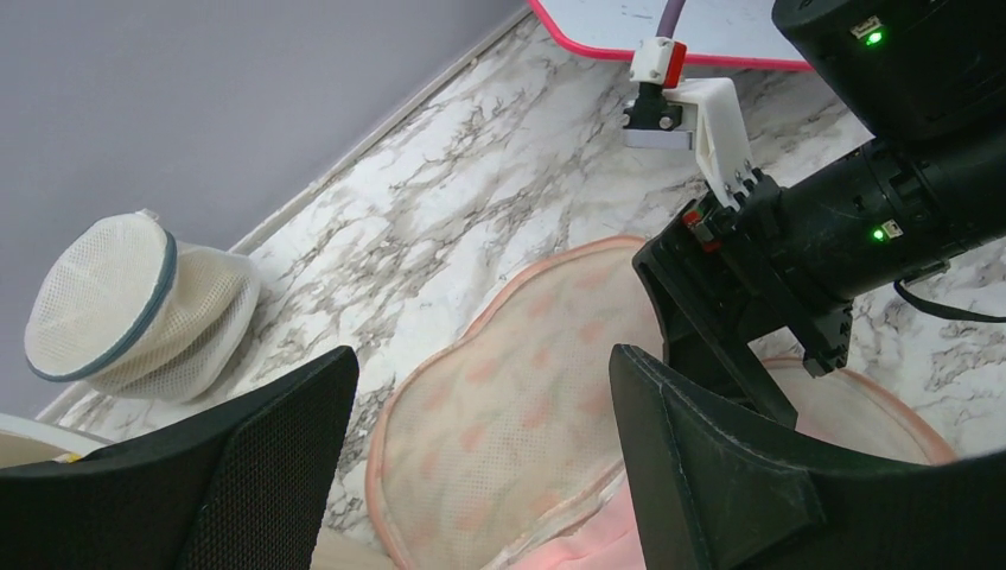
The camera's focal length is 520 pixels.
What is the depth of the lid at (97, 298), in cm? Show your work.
Real span ~ 15.7 cm
Opposite edges: (40, 375), (155, 222)
Apparent span = sqrt((155 - 40)**2 + (375 - 222)**2) = 191 px
Depth = focal length * real span / apparent span = 520 * 15.7 / 191 = 42.7 cm
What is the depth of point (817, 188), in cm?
20.9
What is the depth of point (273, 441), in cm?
9.4
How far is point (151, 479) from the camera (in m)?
0.062
